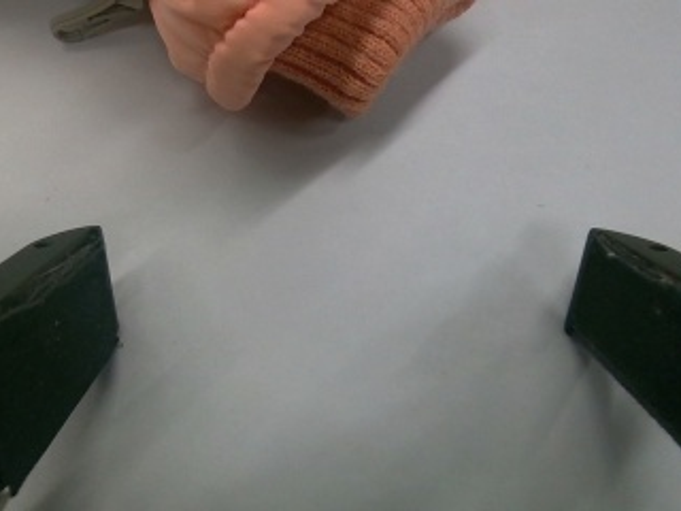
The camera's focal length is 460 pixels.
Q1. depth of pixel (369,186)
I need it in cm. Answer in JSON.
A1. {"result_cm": 11.0}

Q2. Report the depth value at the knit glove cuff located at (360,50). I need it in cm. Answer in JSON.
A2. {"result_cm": 9.6}

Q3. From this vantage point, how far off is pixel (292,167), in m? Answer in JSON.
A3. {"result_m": 0.111}

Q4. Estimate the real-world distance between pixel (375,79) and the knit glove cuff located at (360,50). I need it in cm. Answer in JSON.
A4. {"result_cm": 0.7}

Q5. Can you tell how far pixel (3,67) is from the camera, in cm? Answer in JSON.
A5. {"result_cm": 11.6}

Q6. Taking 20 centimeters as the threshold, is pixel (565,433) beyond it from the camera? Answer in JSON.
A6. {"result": false}

